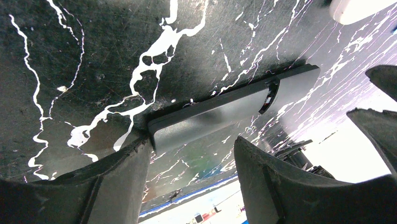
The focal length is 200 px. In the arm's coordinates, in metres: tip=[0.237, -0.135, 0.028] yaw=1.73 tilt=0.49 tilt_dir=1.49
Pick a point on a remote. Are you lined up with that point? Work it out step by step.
Remote: at (234, 110)
Where the gripper would land: (189, 134)
Gap right in the picture ≈ 0.038 m
Gap up in the picture ≈ 0.006 m
Picture right, in the arm's axes = (cos(yaw), sin(yaw)) = (cos(1.73), sin(1.73)) = (-0.159, 0.987)
Picture up, in the arm's axes = (-sin(yaw), cos(yaw)) = (-0.987, -0.159)
Move = gap right × picture right + gap up × picture up = 0.038 × (-0.159, 0.987) + 0.006 × (-0.987, -0.159) = (-0.012, 0.037) m
New position = tip + move = (0.237, -0.135) + (-0.012, 0.037) = (0.225, -0.098) m
Distance to move = √((-0.012)² + 0.037²) = 0.039 m
Lined up (within 0.02 m)? 0.039 ≥ 0.02, so no
